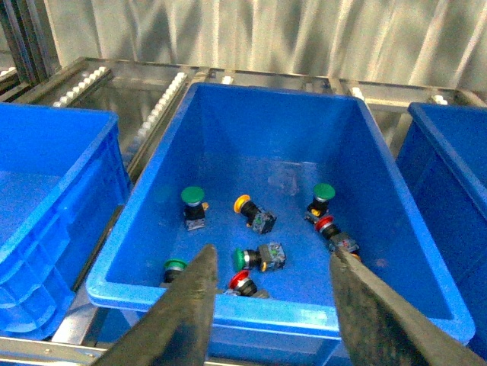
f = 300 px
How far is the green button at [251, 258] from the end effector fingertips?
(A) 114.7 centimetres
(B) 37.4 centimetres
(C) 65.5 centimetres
B
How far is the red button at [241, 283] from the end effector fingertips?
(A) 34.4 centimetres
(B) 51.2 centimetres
A
